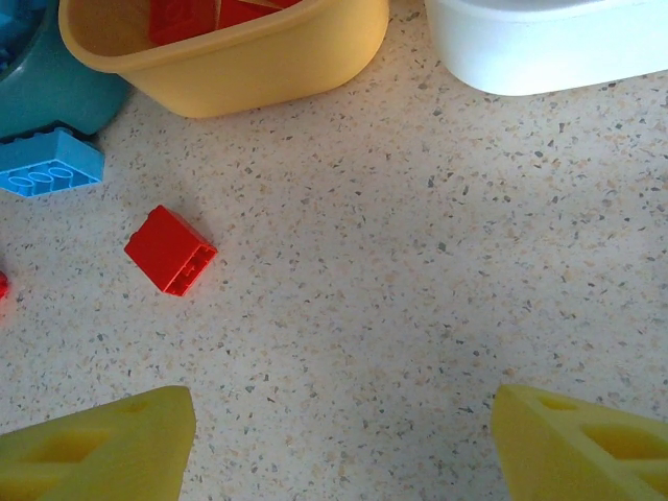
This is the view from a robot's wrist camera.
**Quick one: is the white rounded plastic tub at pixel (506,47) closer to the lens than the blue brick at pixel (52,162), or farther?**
Closer.

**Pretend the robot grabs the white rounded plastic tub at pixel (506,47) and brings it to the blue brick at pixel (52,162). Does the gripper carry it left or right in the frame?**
Left.

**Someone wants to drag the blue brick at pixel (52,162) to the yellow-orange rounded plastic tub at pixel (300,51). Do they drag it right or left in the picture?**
Right.

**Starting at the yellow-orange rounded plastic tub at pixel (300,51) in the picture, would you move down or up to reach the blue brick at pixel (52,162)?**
Down.

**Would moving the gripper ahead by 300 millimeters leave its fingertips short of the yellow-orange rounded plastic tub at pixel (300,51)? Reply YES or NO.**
NO.

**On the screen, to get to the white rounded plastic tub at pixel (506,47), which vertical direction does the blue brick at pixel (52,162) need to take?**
Up.

